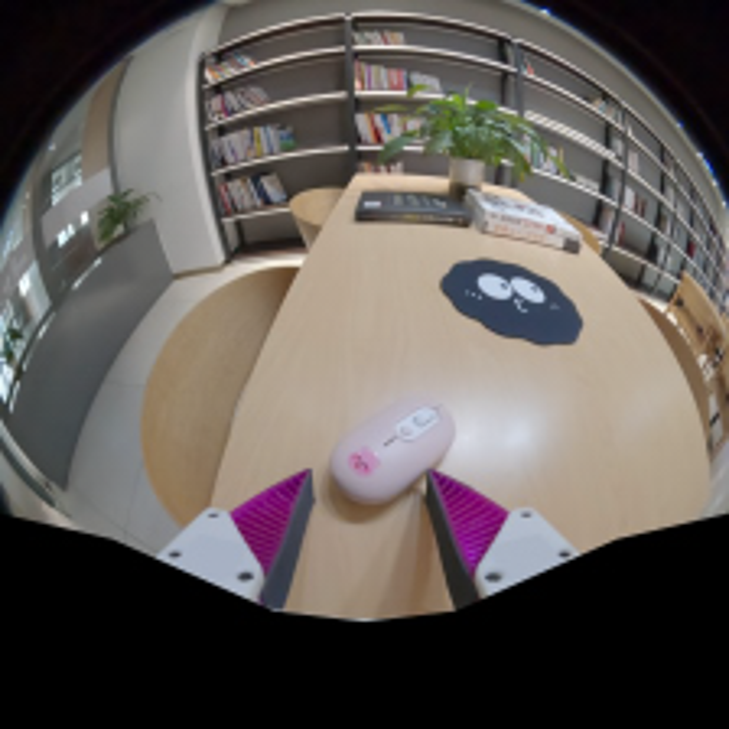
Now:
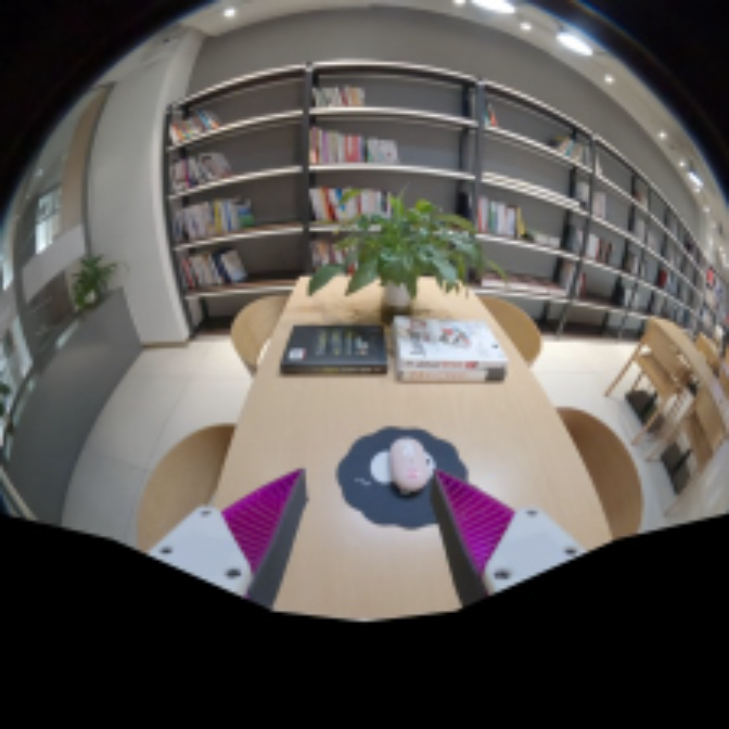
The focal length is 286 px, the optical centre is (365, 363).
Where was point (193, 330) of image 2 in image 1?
[229, 255]
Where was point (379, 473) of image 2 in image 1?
[489, 289]
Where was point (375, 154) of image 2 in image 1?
[419, 86]
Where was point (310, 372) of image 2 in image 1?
[389, 219]
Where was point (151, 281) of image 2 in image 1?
[185, 207]
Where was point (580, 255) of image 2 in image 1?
[619, 203]
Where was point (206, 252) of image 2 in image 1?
[245, 176]
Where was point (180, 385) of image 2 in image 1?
hidden
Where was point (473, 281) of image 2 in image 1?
hidden
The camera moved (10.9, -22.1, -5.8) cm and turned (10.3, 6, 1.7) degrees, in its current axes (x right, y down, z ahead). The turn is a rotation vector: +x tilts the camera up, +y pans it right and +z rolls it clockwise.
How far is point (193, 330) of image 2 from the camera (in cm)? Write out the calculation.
In image 1: (229, 255)
Lens distortion: too large to triangulate
Depth by eye: about 220.7 cm
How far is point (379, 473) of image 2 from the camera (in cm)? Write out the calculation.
In image 1: (489, 289)
Lens distortion: too large to triangulate
Depth by eye: about 45.1 cm
